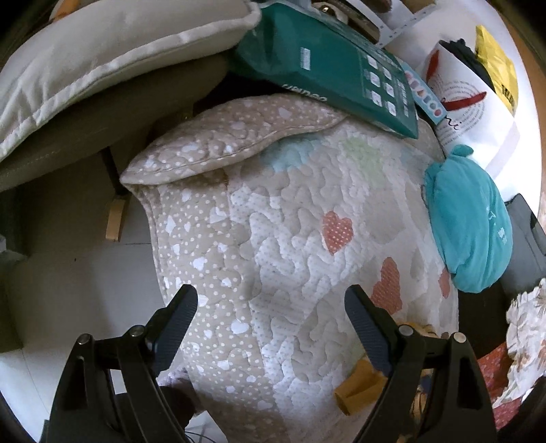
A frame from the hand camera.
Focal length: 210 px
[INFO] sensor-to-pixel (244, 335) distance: 6 in
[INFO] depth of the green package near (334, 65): 7 in
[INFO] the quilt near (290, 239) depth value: 7 in
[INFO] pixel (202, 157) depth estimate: 5 in
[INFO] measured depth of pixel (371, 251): 9 in
